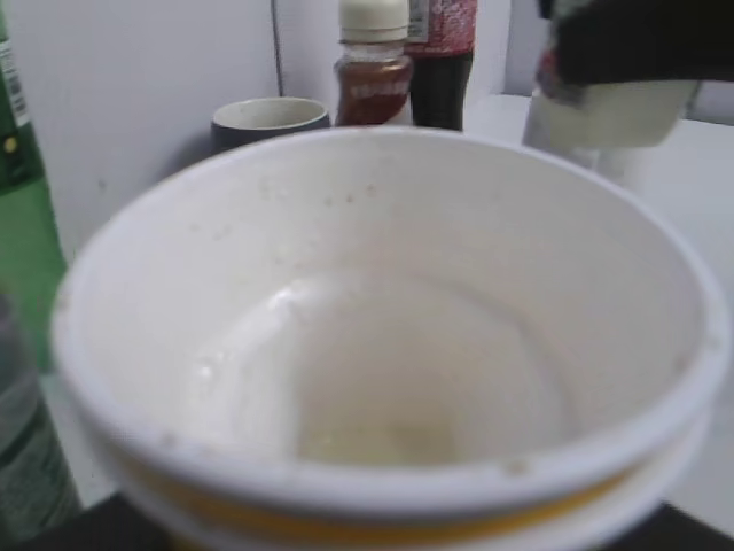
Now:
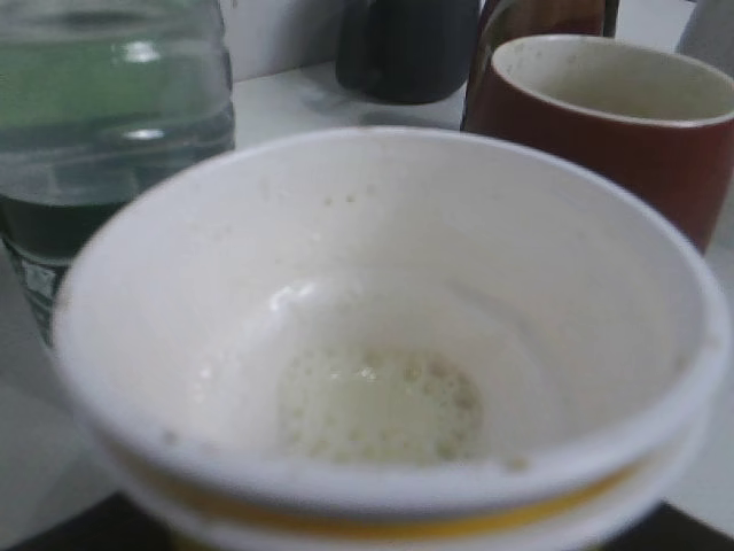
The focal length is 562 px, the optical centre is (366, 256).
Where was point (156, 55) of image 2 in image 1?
out of view
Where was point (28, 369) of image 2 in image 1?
out of view
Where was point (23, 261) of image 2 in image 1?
out of view
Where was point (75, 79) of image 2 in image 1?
out of view
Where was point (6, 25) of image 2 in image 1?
out of view
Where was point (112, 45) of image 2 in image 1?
out of view
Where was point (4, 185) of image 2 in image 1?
out of view
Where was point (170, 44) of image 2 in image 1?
out of view
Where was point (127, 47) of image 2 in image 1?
out of view
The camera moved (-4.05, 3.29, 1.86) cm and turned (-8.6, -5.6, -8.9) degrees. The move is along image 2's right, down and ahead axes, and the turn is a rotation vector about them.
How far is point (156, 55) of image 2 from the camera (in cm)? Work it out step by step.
In image 1: out of view, so can't triangulate
Estimated depth ~ 11.4 cm
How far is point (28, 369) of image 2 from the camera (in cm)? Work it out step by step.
In image 1: out of view, so can't triangulate
Estimated depth ~ 17.6 cm
